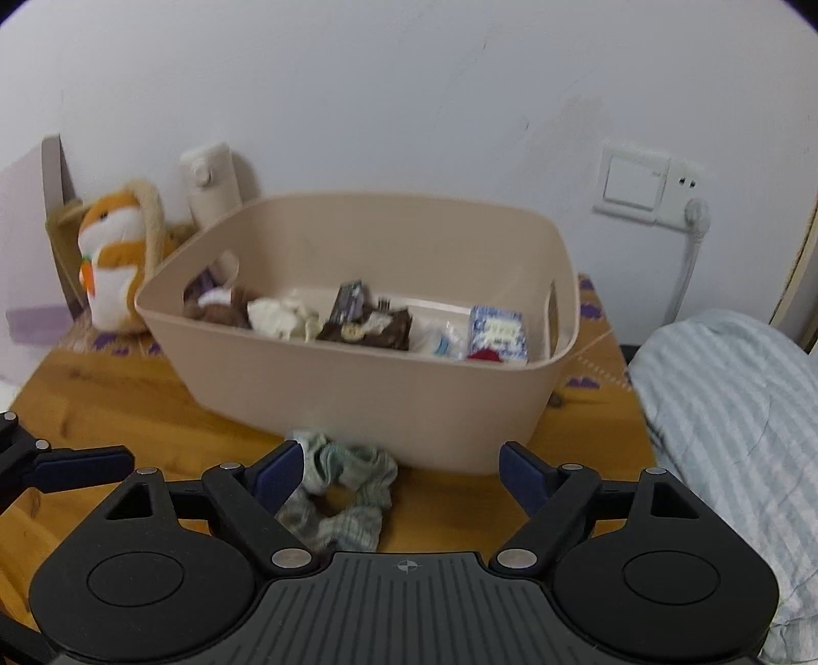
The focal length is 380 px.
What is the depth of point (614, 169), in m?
0.345
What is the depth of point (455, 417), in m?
0.195
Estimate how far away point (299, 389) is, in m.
0.203
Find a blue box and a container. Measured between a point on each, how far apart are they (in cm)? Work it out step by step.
Blue box: pixel (498, 335), depth ≈ 31.7 cm
Container: pixel (358, 388), depth ≈ 18.9 cm
Difference across the image ≈ 10.7 cm
Depth difference = 31.7 - 18.9 = 12.8 cm
Distance = √(difference across the image² + depth difference²) = √(10.7² + 12.8²) = 16.7 cm
